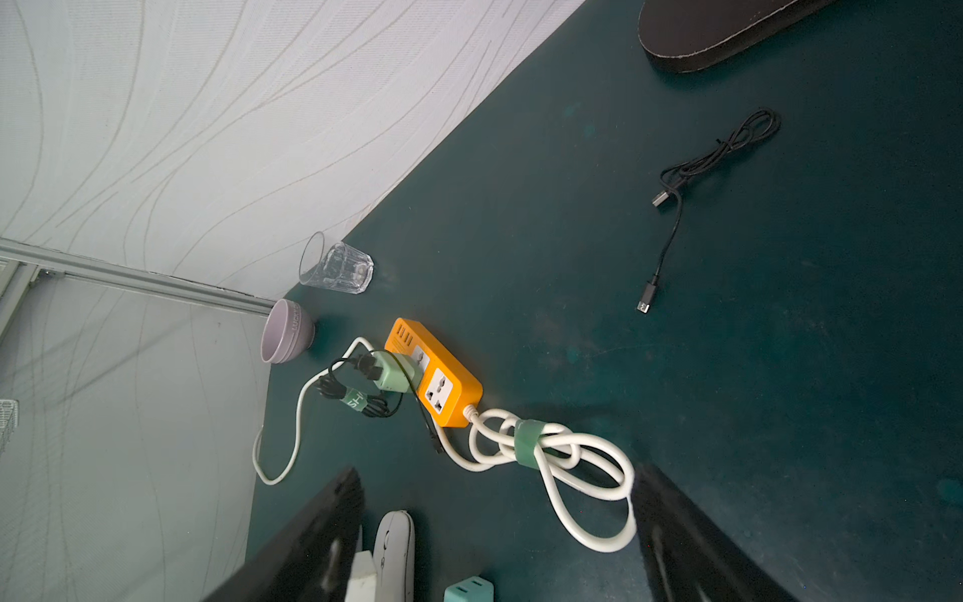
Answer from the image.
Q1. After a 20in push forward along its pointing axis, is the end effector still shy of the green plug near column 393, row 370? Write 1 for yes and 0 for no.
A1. 0

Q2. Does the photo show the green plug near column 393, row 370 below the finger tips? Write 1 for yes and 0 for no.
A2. 0

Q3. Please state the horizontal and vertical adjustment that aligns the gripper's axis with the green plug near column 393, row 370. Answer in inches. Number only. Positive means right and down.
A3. (-4.1, 5.3)

